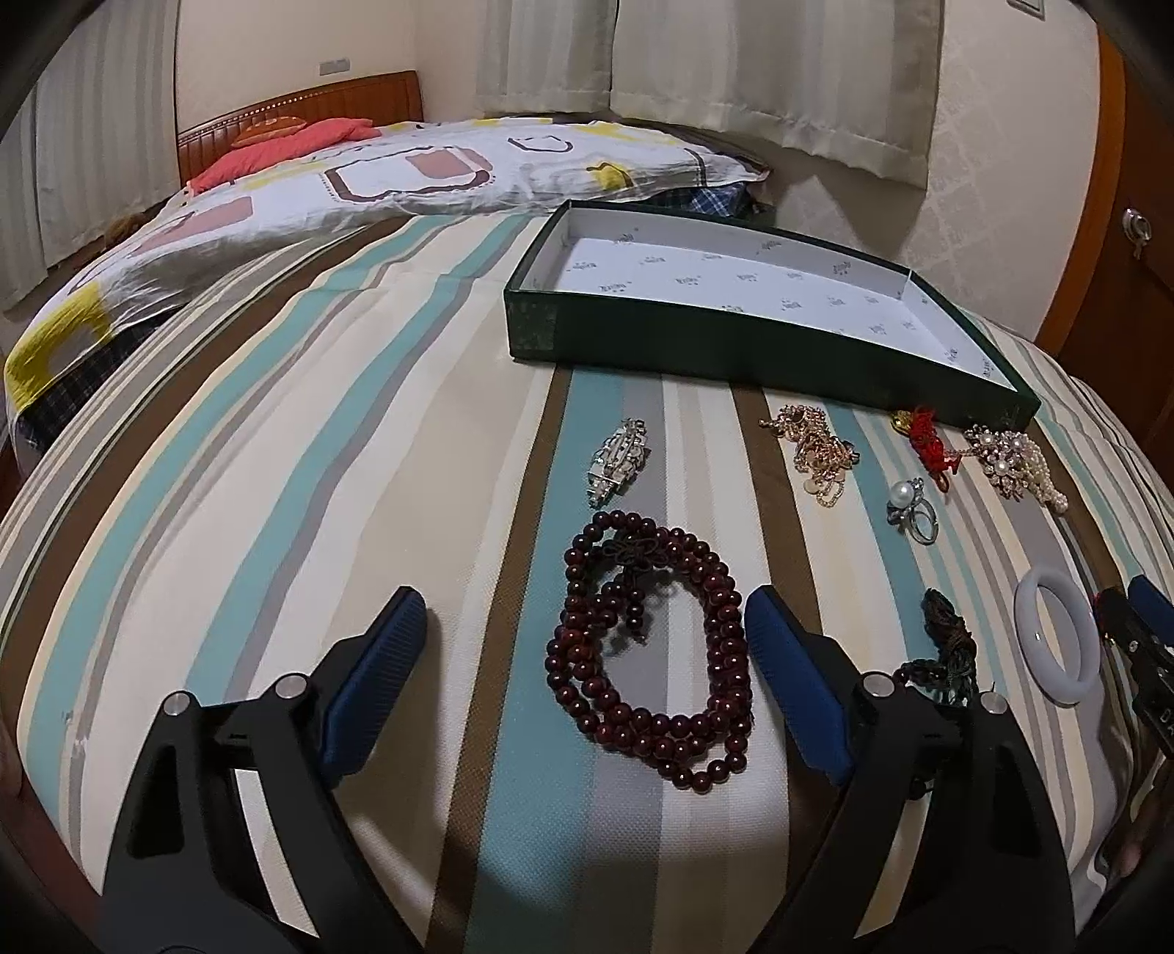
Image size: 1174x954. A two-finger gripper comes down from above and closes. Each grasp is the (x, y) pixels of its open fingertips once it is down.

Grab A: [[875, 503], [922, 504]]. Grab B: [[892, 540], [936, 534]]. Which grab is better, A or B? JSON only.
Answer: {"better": "A", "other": "slips"}

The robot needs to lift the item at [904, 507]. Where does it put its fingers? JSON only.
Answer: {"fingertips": [[872, 506], [925, 504]]}

